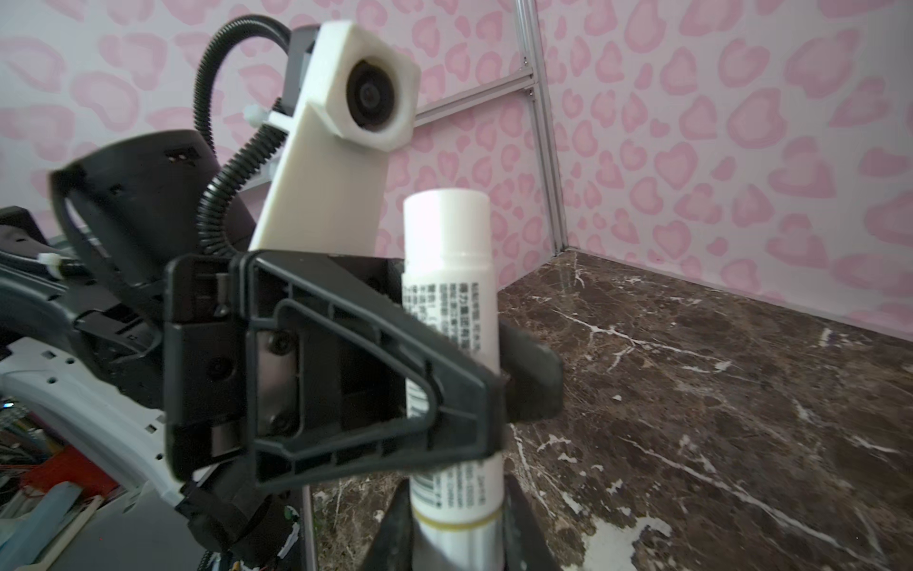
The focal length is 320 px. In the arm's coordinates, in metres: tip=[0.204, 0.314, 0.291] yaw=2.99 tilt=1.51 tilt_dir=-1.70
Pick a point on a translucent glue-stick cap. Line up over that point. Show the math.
Translucent glue-stick cap: at (445, 215)
Going straight down, the gripper lands at: (450, 469)
Offset right in the image ≈ 0.019 m
Offset up in the image ≈ 0.019 m
Image right, in the arm's axes = (cos(yaw), sin(yaw)) = (cos(2.99), sin(2.99)) = (-0.989, 0.151)
Image up, in the arm's axes = (-sin(yaw), cos(yaw)) = (-0.151, -0.989)
Move = offset right × image right + offset up × image up = 0.019 × (-0.989, 0.151) + 0.019 × (-0.151, -0.989) = (-0.022, -0.016) m
New position = tip + move = (0.204, 0.314) + (-0.022, -0.016) = (0.182, 0.298) m
Distance to move = √((-0.022)² + (-0.016)²) = 0.027 m
Already lined up (within 0.02 m)? 0.027 ≥ 0.02, so no
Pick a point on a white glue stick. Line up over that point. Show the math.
White glue stick: at (448, 278)
Going straight down, the gripper lands at: (450, 469)
Offset right in the image ≈ 0.017 m
Offset up in the image ≈ 0.011 m
Image right, in the arm's axes = (cos(yaw), sin(yaw)) = (cos(2.99), sin(2.99)) = (-0.989, 0.151)
Image up, in the arm's axes = (-sin(yaw), cos(yaw)) = (-0.151, -0.989)
Move = offset right × image right + offset up × image up = 0.017 × (-0.989, 0.151) + 0.011 × (-0.151, -0.989) = (-0.018, -0.008) m
New position = tip + move = (0.204, 0.314) + (-0.018, -0.008) = (0.186, 0.306) m
Distance to move = √((-0.018)² + (-0.008)²) = 0.01970 m
Already lined up (within 0.02 m)? 0.01970 < 0.02, so yes
